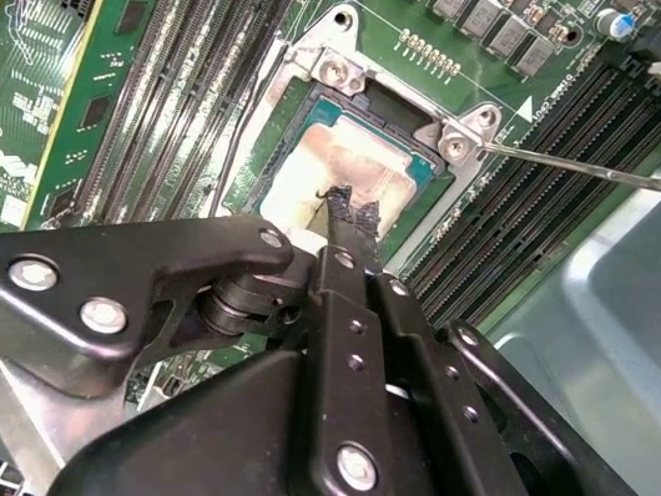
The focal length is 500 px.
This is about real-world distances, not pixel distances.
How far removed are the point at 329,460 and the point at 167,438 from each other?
20 mm

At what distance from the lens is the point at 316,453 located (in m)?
0.060

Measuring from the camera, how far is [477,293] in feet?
0.652

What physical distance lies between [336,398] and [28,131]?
14.9 cm

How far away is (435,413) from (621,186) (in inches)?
5.37

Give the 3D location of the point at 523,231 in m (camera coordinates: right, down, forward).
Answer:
(0.070, -0.006, 0.184)

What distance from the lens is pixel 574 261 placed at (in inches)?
7.56

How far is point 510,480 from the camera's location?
74mm

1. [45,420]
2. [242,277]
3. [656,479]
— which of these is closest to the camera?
[45,420]

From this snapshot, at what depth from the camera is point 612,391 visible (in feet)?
0.507

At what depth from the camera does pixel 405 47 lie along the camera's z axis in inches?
5.98

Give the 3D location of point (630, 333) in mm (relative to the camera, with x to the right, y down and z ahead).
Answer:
(95, 27, 161)

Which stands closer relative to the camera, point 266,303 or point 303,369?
point 303,369

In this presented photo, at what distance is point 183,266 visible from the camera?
88mm

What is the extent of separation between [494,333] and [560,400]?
4.4 centimetres

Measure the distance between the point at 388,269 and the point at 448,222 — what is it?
0.028m

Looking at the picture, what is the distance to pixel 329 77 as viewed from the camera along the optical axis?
15.1 centimetres

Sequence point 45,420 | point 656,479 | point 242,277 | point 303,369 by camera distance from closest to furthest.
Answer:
point 45,420 < point 303,369 < point 242,277 < point 656,479

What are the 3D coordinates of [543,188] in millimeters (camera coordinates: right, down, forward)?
(74, -20, 176)

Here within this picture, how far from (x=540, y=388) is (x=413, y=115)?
0.346ft

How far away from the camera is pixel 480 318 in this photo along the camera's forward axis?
0.673ft

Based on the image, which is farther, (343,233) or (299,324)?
(343,233)

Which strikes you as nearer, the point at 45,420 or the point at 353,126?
the point at 45,420
